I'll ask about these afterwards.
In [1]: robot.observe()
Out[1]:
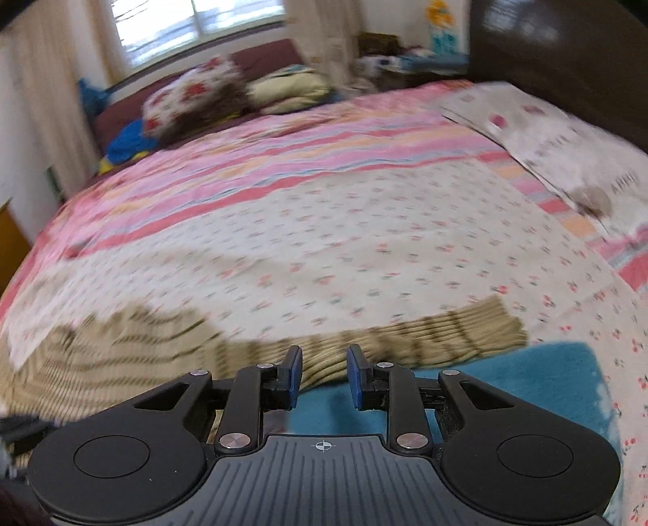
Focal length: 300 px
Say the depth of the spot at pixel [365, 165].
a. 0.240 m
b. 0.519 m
b. 0.519 m
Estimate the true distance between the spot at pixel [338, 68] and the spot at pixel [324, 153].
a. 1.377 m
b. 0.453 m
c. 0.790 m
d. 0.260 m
a. 1.377 m
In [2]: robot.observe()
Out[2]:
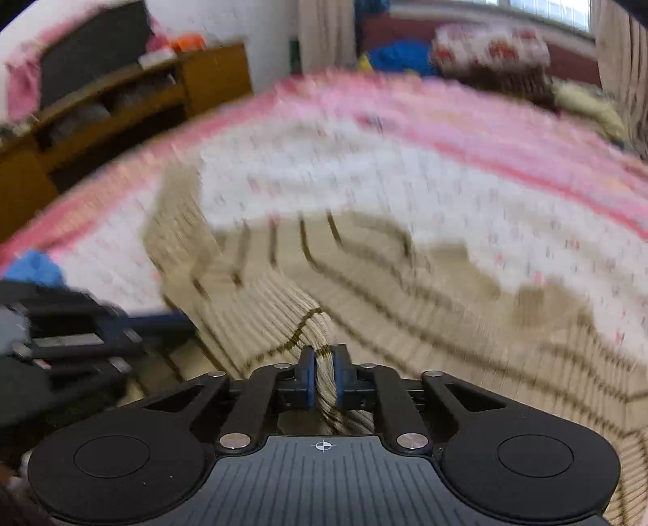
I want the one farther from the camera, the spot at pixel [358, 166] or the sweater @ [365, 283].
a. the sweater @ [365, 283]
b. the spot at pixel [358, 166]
b. the spot at pixel [358, 166]
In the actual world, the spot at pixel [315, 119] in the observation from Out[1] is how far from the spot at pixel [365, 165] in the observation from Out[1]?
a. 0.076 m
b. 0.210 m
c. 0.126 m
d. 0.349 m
d. 0.349 m
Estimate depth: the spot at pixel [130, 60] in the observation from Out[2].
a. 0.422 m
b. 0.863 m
b. 0.863 m
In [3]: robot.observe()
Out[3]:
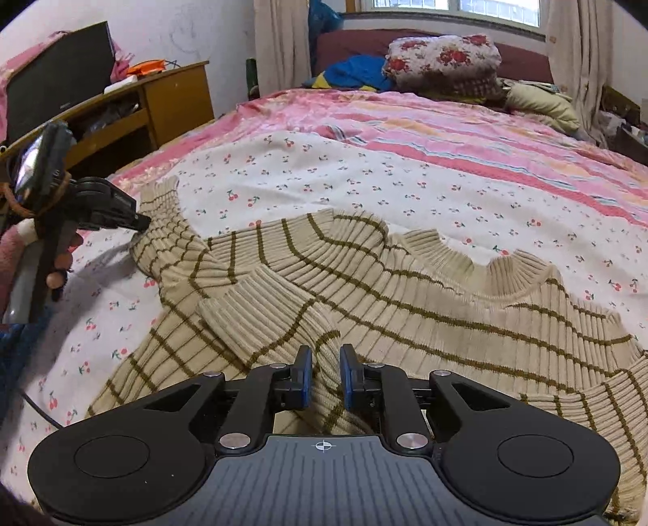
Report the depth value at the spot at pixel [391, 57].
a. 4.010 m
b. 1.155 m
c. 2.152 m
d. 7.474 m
b. 1.155 m
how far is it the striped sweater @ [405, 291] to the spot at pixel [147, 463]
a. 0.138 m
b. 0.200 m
b. 0.200 m
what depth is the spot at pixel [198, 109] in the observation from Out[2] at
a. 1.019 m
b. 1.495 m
a. 1.019 m
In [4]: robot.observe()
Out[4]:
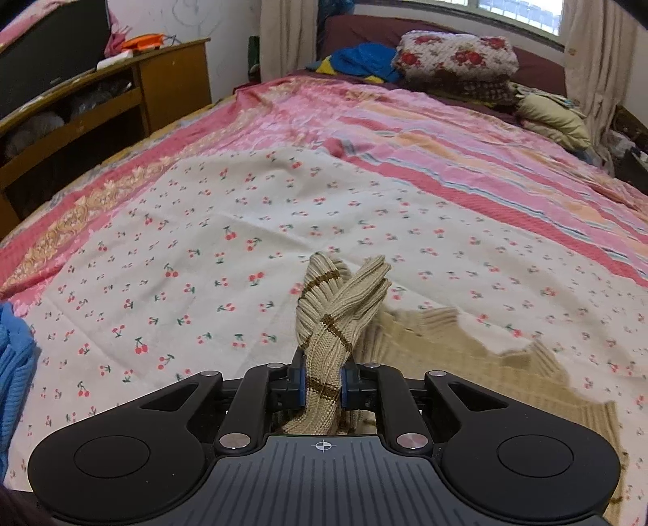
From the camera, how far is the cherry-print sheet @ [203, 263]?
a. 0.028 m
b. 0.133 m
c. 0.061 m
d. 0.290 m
d. 0.290 m
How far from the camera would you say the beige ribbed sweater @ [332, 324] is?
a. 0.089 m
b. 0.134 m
b. 0.134 m
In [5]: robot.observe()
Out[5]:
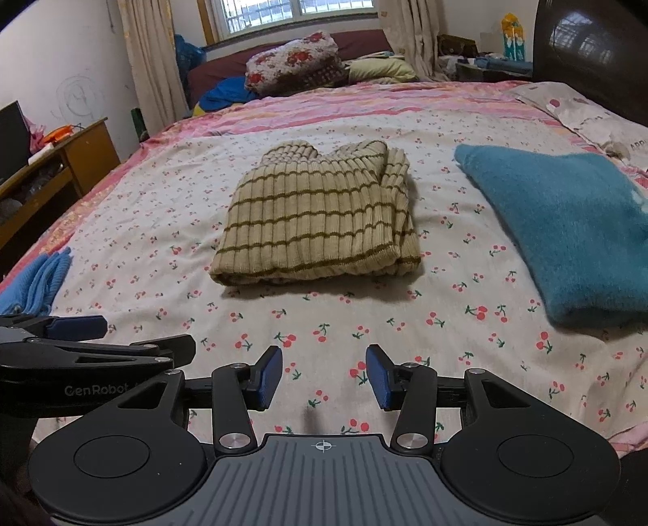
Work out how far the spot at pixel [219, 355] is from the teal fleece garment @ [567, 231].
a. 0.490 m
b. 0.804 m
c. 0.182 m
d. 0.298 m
d. 0.298 m
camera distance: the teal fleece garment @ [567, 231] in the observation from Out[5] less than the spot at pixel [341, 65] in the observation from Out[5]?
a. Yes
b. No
a. Yes
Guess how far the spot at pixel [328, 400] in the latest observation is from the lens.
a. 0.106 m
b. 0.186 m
b. 0.186 m
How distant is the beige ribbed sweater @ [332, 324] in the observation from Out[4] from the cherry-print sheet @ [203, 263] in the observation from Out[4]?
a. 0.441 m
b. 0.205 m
b. 0.205 m
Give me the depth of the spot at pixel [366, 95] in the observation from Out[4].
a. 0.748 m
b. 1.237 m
a. 0.748 m
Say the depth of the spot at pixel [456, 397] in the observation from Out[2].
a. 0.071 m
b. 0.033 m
a. 0.071 m
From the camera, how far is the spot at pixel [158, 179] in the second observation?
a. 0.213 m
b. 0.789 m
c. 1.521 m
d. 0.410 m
d. 0.410 m
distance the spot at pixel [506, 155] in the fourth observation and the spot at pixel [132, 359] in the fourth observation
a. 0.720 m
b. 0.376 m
a. 0.720 m
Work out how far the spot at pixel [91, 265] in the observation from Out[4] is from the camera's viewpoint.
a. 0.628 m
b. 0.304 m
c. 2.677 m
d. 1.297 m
b. 0.304 m
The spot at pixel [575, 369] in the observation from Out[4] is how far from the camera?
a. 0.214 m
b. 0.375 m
a. 0.214 m
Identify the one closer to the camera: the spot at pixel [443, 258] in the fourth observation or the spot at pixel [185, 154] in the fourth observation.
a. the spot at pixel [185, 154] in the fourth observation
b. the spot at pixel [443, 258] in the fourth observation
b. the spot at pixel [443, 258] in the fourth observation
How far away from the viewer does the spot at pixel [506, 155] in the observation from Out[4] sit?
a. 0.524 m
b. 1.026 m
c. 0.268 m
a. 0.524 m
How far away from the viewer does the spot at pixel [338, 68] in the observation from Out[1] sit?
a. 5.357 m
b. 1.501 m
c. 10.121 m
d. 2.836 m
b. 1.501 m
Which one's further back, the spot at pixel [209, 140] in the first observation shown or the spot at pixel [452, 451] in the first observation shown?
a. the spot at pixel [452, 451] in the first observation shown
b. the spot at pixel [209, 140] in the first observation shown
b. the spot at pixel [209, 140] in the first observation shown
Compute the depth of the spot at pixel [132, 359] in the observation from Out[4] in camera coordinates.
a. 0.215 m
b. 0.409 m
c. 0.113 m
a. 0.215 m
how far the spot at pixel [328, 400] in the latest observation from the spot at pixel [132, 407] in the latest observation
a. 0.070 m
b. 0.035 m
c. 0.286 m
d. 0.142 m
d. 0.142 m
